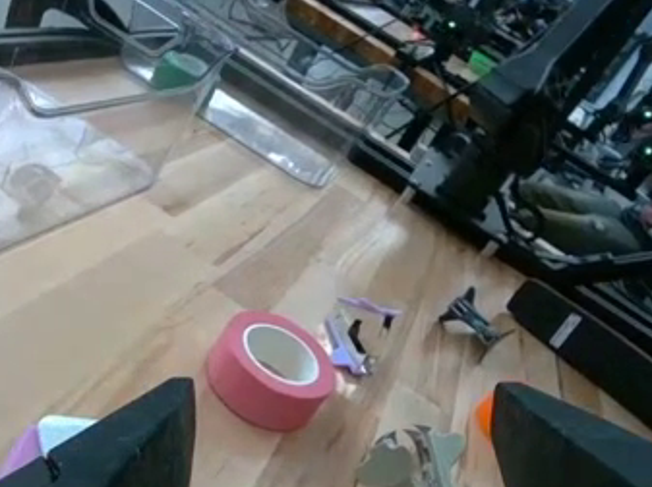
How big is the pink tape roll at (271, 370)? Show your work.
True size ≈ 6.0 cm
Edge pixels: (223, 333), (315, 409)
Size in pixels = √((315 − 223)² + (409 − 333)²) = 119 px
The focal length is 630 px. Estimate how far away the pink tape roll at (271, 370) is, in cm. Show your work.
Distance from the camera = focal length × true size / size in pixels = 630 × 6.0 / 119 = 31.8 cm
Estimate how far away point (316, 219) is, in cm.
54.1
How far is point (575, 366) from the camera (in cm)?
56.1
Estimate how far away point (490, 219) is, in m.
0.714
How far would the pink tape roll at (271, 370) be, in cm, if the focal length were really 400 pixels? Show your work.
Distance from the camera = focal length × true size / size in pixels = 400 × 6.0 / 119 = 20.2 cm
